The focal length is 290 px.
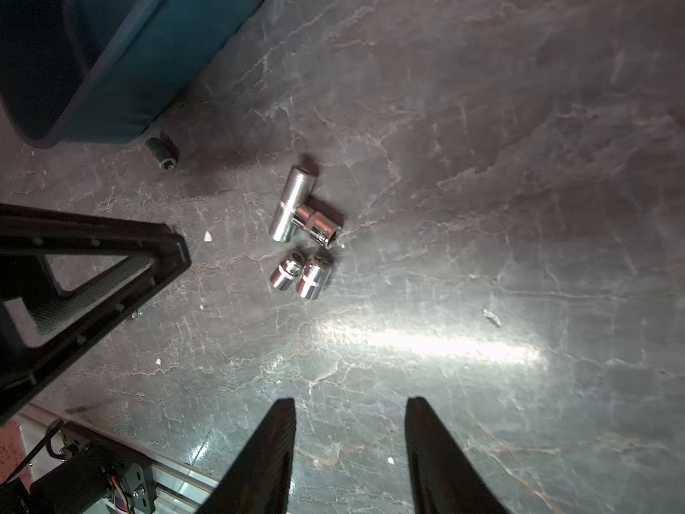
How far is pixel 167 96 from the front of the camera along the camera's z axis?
8.70 inches

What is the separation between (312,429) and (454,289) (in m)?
0.16

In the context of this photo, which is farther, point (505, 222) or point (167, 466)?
point (167, 466)

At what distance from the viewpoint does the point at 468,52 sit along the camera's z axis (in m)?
0.15

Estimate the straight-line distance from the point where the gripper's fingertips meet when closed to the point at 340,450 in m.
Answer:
0.16

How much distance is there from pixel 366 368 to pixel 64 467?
436 millimetres

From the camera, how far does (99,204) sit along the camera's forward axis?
1.012ft

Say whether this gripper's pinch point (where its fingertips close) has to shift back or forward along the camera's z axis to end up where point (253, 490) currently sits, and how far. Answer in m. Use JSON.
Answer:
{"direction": "back", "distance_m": 0.031}

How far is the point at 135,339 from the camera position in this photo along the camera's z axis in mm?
326

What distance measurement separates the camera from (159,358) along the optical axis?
312 millimetres

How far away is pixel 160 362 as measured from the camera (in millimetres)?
313

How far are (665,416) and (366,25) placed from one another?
0.24 meters

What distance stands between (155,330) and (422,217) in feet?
0.96

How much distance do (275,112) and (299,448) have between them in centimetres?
25.0

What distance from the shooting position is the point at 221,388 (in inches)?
10.91

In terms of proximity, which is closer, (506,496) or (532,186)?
(532,186)

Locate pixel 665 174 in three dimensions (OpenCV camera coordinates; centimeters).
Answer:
(14.1, -3.3, 12.4)

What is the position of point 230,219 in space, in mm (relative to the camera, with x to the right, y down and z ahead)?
(-91, -28, 234)

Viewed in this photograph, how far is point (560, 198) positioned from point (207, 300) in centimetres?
26.7

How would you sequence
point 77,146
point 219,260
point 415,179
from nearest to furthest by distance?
point 415,179
point 219,260
point 77,146

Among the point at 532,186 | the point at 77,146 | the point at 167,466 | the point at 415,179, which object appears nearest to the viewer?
the point at 532,186

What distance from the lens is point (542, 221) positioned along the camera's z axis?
14.6 cm

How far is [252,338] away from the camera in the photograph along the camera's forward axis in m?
0.25

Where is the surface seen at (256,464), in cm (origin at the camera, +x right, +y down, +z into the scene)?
(-2.0, 4.5, 6.9)

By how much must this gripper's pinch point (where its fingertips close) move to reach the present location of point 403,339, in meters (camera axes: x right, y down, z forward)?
(0.038, 0.001, 0.094)

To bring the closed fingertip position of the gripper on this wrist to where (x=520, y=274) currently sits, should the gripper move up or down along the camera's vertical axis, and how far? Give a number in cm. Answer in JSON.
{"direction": "up", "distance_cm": 4.0}
